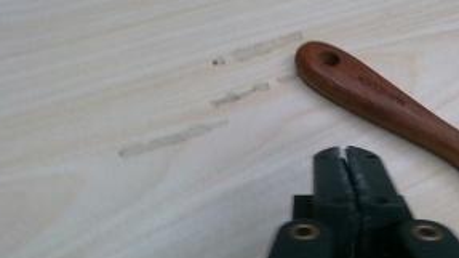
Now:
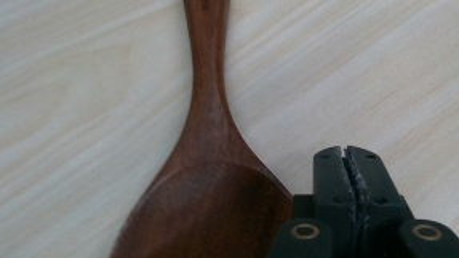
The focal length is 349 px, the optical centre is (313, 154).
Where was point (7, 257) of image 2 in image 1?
hidden
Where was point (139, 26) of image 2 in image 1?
[420, 42]
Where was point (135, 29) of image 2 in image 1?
[416, 44]
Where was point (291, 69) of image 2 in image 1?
out of view
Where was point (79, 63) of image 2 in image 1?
[376, 60]
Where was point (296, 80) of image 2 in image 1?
out of view
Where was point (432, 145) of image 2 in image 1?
out of view
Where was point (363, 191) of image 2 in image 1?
on the gripper
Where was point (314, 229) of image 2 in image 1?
on the gripper
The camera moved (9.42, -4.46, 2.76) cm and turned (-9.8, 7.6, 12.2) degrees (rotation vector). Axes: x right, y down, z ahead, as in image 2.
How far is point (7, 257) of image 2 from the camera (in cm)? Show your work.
Same point in image 1: hidden, so can't triangulate
Depth: about 11.9 cm
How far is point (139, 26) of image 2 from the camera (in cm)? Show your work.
Same point in image 1: (420, 42)
Lens distortion: small
Corrected for the turn = (420, 42) rotated by (9.8, -7.6, -12.2) degrees = (344, -41)
Disparity in x = 344 - 139 = 205 px
Pixels from centre = 344 - 313 = 31 px
Depth = (focal length * move right - pixels from centre * move ahead) / disparity = (349 * 9.42 - 31 * 2.76) / 205 = (3287.58 - 85.56) / 205 = 3202.02 / 205 = 15.6 cm
